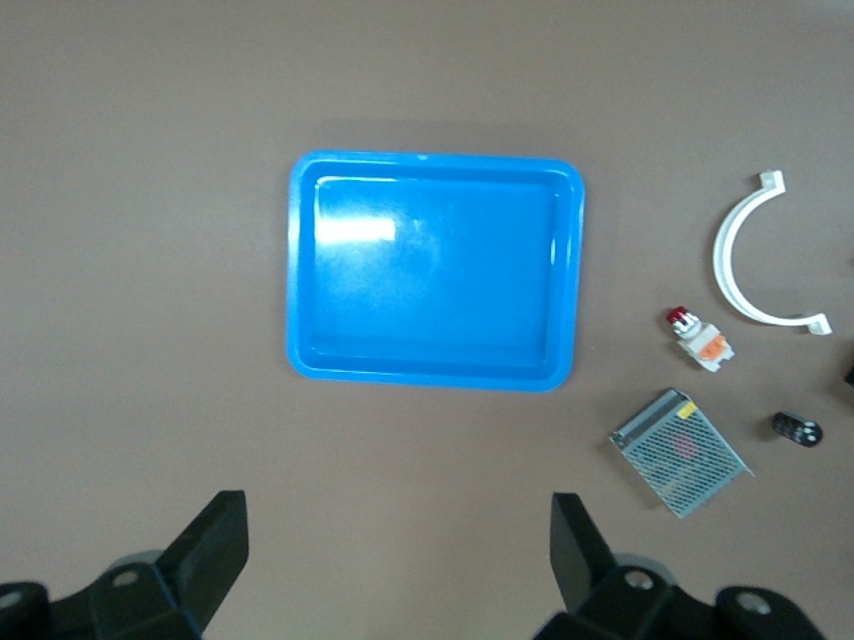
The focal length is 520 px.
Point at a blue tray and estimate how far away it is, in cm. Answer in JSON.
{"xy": [434, 266], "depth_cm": 62.1}
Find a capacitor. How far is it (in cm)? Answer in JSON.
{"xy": [790, 426], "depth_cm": 59.3}
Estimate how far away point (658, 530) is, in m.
0.645
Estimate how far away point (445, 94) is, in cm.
60.1
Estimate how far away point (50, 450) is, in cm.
66.5
